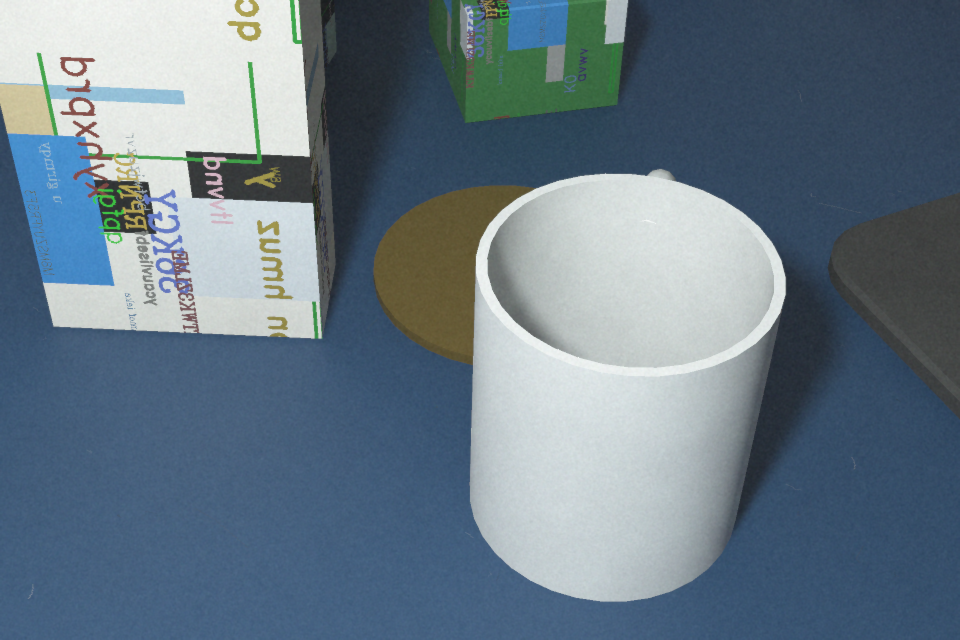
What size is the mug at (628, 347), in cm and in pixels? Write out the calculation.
Physical size ≈ 12.2 cm
Edge pixels: (621, 600), (633, 174)
Size in pixels = √((633 − 621)² + (600 − 174)²) = 426 px
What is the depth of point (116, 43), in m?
0.420
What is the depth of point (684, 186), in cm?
41.5
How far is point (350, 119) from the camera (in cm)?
59.2
